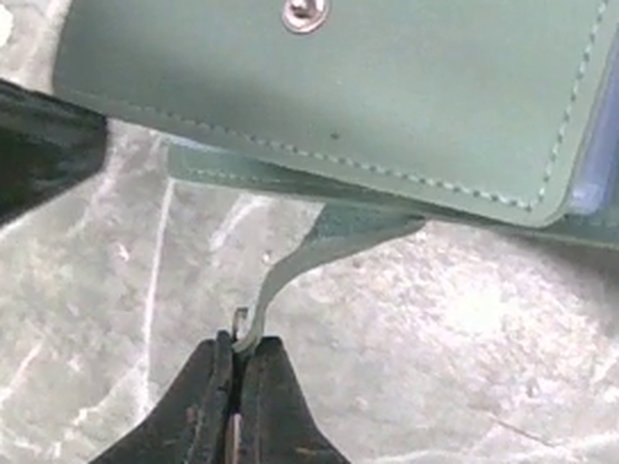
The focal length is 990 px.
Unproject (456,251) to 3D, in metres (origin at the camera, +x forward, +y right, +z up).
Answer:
(0.199, 0.029, -0.004)

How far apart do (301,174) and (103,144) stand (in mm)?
37

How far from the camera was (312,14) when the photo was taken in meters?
0.164

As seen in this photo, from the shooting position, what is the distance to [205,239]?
236 mm

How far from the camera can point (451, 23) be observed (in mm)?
152

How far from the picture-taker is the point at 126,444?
0.100 metres

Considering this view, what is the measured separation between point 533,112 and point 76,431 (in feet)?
0.580

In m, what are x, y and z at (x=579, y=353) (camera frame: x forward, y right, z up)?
(0.187, 0.050, -0.023)

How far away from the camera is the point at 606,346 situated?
183 millimetres

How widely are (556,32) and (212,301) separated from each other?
0.119 m

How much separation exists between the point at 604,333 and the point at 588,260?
0.54 inches

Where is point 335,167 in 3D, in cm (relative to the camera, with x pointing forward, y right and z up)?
(15.8, 0.4, 1.0)

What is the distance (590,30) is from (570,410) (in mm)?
79

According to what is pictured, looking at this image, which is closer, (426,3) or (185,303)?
(426,3)

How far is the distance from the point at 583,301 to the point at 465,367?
0.094 ft

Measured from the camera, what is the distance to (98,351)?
0.859ft

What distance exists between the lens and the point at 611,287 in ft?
0.596

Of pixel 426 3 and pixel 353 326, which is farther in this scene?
pixel 353 326

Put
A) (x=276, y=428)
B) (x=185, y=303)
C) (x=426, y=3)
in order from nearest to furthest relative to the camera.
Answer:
(x=276, y=428)
(x=426, y=3)
(x=185, y=303)

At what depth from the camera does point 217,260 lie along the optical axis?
0.235 meters

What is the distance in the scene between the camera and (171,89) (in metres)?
0.176

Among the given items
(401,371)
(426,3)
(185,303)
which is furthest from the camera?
(185,303)

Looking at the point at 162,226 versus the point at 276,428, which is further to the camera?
the point at 162,226
